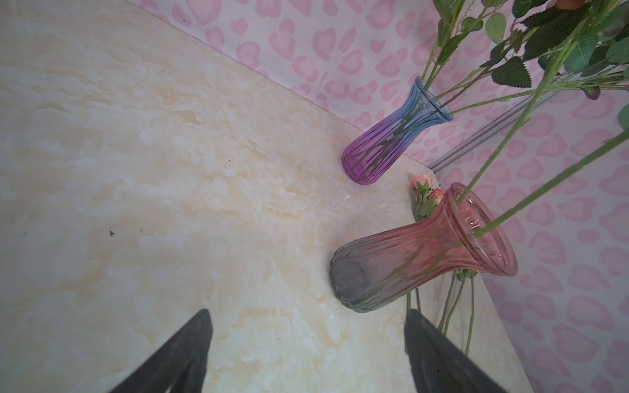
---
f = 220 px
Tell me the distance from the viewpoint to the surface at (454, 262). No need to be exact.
23 cm
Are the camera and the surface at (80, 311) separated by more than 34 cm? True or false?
False
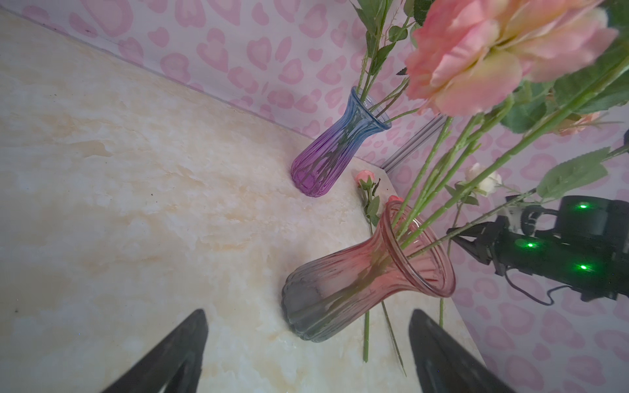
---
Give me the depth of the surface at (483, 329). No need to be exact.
63 cm
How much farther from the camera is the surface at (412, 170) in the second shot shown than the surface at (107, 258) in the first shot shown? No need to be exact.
65 cm
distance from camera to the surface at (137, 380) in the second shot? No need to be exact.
6 cm
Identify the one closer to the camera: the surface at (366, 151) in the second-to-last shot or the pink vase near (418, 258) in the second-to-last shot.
The pink vase near (418, 258) in the second-to-last shot
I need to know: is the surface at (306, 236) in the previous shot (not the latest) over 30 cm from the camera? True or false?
True
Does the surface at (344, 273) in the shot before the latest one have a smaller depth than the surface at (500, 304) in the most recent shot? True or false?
True
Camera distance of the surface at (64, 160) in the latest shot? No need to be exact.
27 cm
